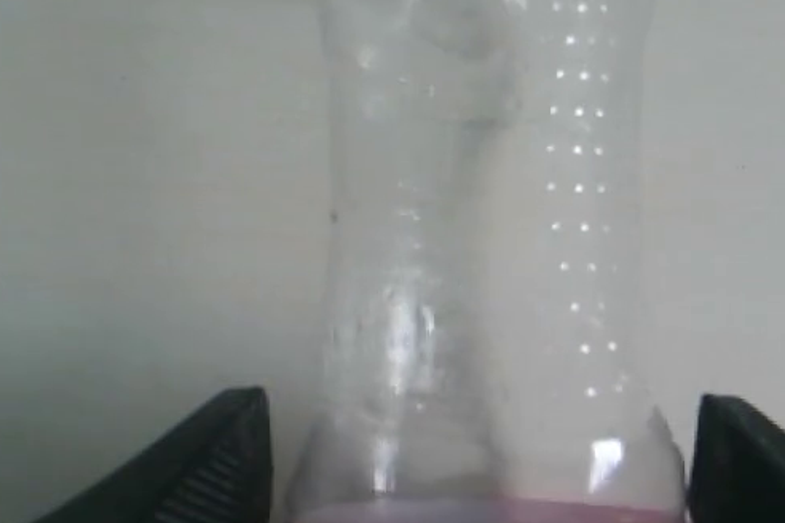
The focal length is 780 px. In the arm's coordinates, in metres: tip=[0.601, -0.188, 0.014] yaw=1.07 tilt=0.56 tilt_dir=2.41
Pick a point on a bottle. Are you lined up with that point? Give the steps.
Bottle: at (487, 260)
Where the gripper would land: (464, 435)
Error right in the image: about 0.005 m
Error up in the image: about 0.037 m
Image right, in the arm's axes = (cos(yaw), sin(yaw)) = (cos(1.07), sin(1.07)) = (0.480, 0.877)
Image up, in the arm's axes = (-sin(yaw), cos(yaw)) = (-0.877, 0.480)
Move = error right * image right + error up * image up = 0.005 * (0.480, 0.877) + 0.037 * (-0.877, 0.480) = (-0.030, 0.022) m
New position = tip + move = (0.601, -0.188) + (-0.030, 0.022) = (0.571, -0.166) m
Length of the move = sqrt((-0.030)^2 + 0.022^2) = 0.037 m
Lined up (within 0.02 m)? 0.037 >= 0.02, so no
